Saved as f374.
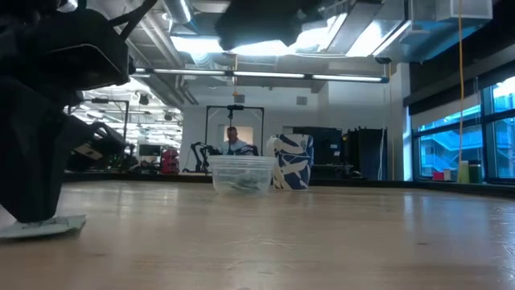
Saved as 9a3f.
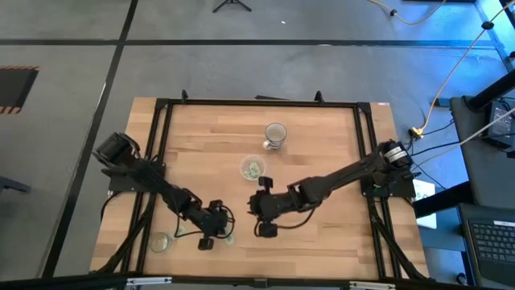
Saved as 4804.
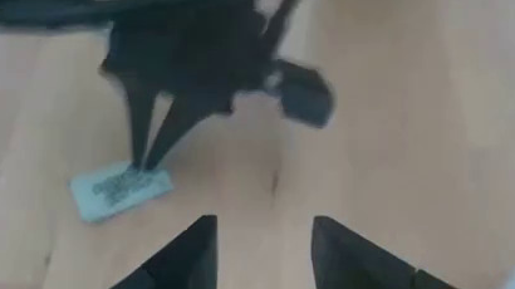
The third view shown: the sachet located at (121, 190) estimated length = 63 mm.
